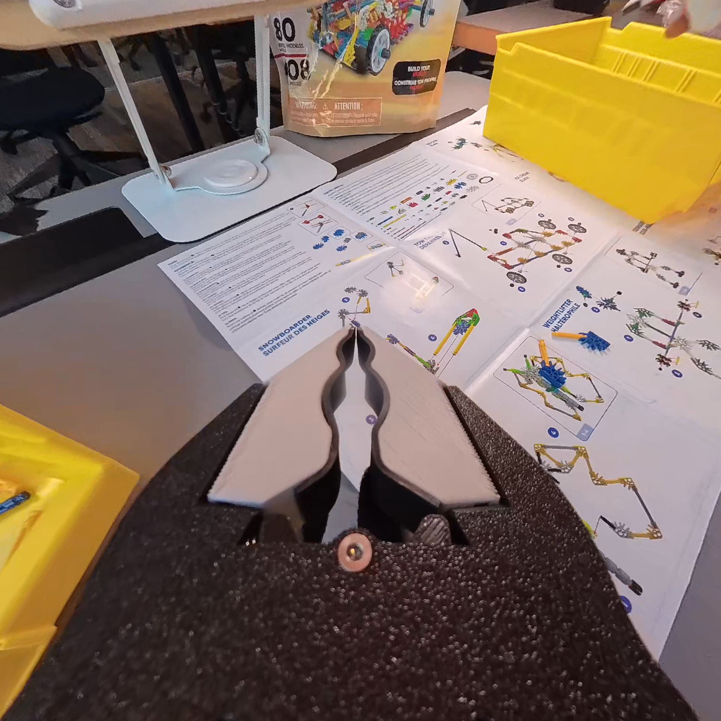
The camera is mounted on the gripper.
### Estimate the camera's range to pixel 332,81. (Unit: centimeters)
From the viewpoint of this photo, pixel 332,81 is 40.0 cm away.

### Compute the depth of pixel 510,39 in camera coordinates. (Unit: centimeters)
Pixel 510,39 appears at a camera distance of 37.5 cm.

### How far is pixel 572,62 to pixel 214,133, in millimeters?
A string stretched from pixel 572,62 to pixel 214,133 would measure 2417 mm.

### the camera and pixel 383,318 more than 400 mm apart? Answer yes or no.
No

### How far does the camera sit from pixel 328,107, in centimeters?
From the lens, pixel 328,107 is about 41.9 cm away.

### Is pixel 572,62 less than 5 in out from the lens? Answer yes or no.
No

